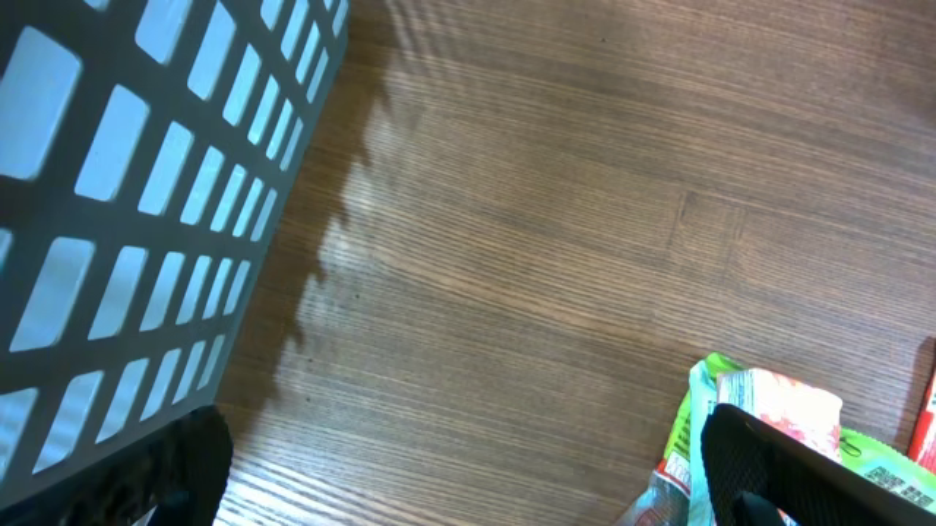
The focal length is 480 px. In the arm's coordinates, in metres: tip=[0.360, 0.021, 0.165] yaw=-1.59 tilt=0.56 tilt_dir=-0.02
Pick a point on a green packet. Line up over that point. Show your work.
Green packet: pixel (872, 459)
Going straight down, the gripper lands at: (467, 355)
Gap right in the picture ~ 0.217 m
Gap up in the picture ~ -0.052 m
Picture right, in the arm's axes = (cos(yaw), sin(yaw)) = (cos(-1.59), sin(-1.59)) = (-0.019, -1.000)
Picture up, in the arm's axes = (-sin(yaw), cos(yaw)) = (1.000, -0.019)
Move = gap right * picture right + gap up * picture up = 0.217 * (-0.019, -1.000) + (-0.052) * (1.000, -0.019) = (-0.056, -0.216) m
Goal = tip + move = (0.360, 0.021) + (-0.056, -0.216) = (0.304, -0.195) m
Length of the move = sqrt((-0.056)**2 + (-0.216)**2) = 0.223 m
Lined up before the move (within 0.02 m)? 0.223 >= 0.02, so no
